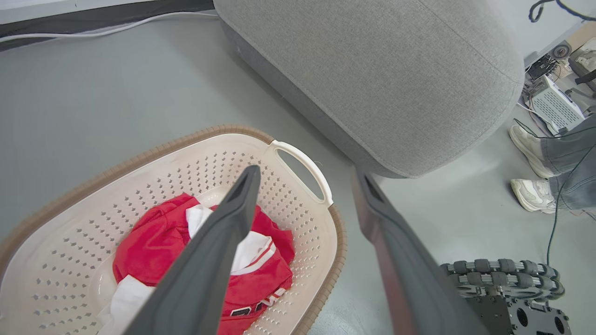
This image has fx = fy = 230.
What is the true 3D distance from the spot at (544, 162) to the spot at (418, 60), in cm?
About 92.7cm.

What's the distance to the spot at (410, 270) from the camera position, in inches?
Approximately 2.4in.

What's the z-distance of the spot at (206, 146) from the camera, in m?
0.254m from the camera.

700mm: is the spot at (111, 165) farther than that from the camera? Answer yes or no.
No

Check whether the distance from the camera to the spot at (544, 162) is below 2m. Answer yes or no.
Yes

